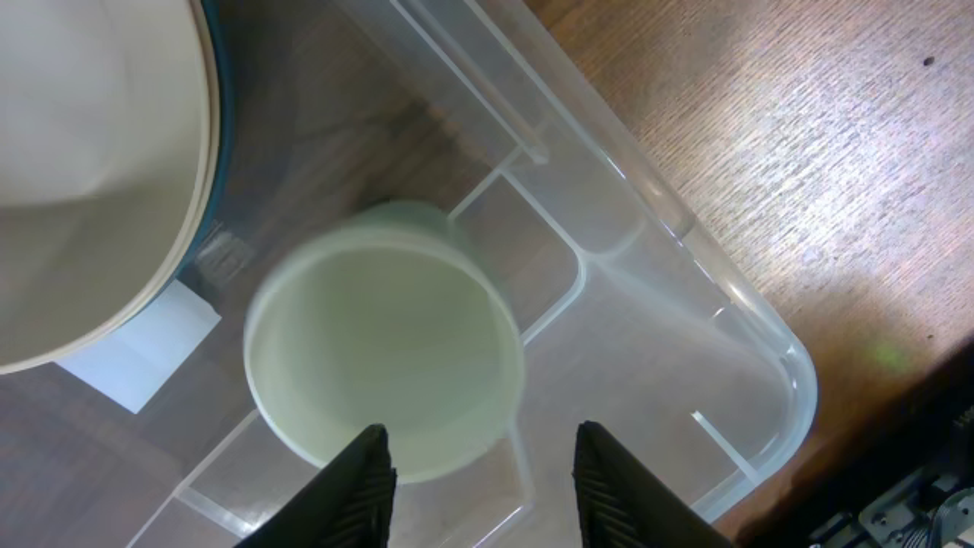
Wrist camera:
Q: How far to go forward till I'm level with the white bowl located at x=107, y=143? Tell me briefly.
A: 5.3 inches ahead.
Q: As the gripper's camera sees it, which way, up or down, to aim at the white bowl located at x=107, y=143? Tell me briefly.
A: Should be up.
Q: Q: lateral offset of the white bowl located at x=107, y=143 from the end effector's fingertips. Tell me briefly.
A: 6.2 inches left, more or less.
